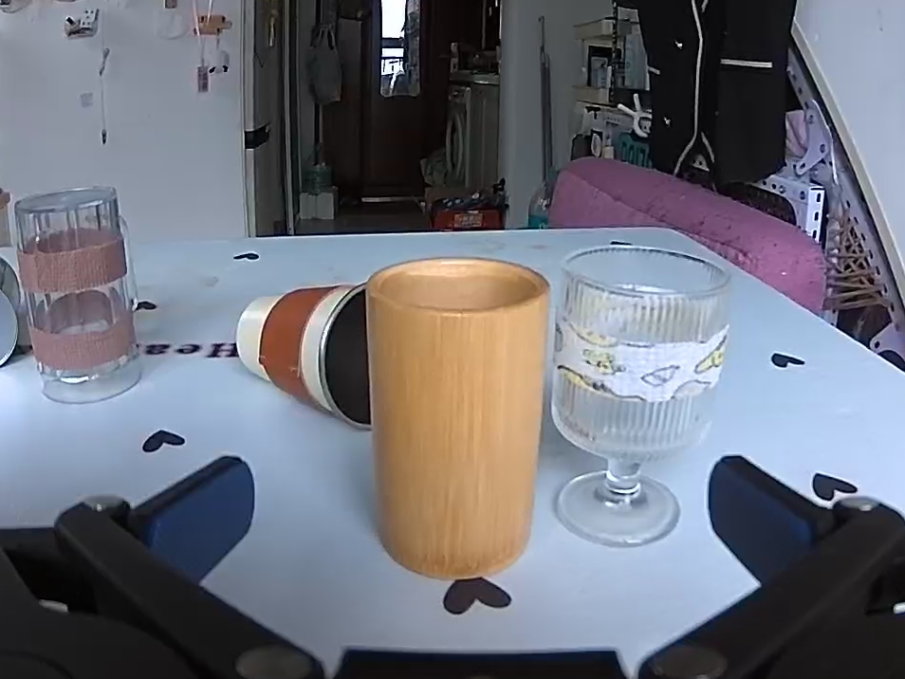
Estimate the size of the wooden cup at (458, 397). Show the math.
Actual size ≈ 13.2 cm
Edges: (458, 259), (458, 578)
Apparent size = 578 − 259 = 319 px
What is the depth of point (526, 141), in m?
2.676
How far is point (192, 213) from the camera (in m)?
2.586
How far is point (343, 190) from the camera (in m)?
4.583
